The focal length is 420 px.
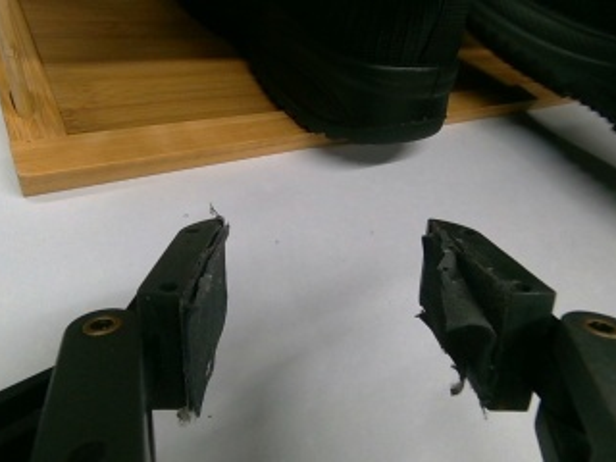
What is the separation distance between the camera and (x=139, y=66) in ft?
0.692

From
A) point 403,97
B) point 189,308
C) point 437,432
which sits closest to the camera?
point 189,308

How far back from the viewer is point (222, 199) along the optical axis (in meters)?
0.173

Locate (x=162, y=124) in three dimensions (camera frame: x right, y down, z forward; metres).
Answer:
(-0.066, -0.049, 0.187)

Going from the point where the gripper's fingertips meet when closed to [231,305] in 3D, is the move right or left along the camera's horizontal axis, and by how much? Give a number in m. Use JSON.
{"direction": "left", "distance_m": 0.032}

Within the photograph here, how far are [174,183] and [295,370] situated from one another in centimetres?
9.1

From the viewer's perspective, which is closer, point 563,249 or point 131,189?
point 131,189

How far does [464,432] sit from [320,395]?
0.049 meters

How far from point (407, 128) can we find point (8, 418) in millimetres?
181

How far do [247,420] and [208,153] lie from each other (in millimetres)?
111

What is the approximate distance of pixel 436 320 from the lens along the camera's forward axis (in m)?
0.091

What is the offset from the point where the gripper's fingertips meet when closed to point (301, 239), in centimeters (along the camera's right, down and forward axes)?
(-0.8, -0.3, 5.9)

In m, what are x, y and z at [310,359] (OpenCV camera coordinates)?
(0.001, 0.042, 0.138)

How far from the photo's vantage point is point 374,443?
0.126 meters

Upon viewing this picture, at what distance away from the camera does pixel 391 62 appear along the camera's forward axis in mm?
177

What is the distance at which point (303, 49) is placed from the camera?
0.632ft

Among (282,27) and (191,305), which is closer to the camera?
(191,305)

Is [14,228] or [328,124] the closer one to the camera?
[14,228]

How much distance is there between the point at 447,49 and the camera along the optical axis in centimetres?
18.1

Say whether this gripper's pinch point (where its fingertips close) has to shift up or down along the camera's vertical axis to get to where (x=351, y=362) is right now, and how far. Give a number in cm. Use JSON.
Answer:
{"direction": "down", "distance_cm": 3.8}

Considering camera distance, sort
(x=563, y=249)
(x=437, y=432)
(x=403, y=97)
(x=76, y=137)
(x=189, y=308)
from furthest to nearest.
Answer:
(x=563, y=249)
(x=403, y=97)
(x=76, y=137)
(x=437, y=432)
(x=189, y=308)

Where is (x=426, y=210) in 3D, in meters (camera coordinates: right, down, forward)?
(0.058, -0.010, 0.208)

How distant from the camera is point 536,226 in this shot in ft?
0.740

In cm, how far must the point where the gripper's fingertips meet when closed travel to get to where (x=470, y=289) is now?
3.9

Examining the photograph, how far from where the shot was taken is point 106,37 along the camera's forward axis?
0.721ft

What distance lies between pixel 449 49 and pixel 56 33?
0.640 ft

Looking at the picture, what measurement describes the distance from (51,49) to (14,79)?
63 mm
